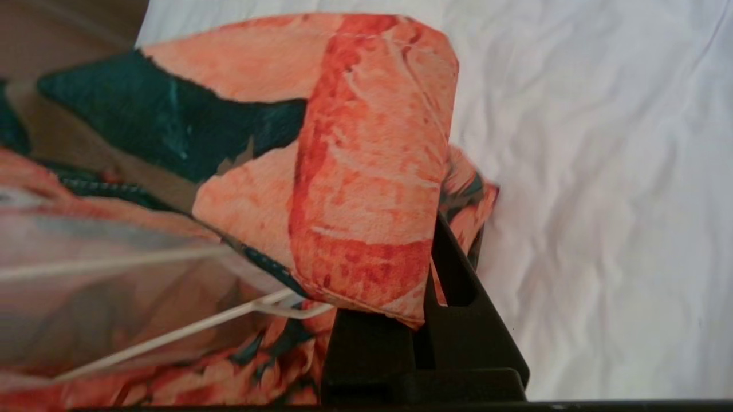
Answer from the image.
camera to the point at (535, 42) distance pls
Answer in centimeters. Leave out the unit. 36
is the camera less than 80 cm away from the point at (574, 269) Yes
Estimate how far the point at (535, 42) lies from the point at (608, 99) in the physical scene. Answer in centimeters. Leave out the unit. 9
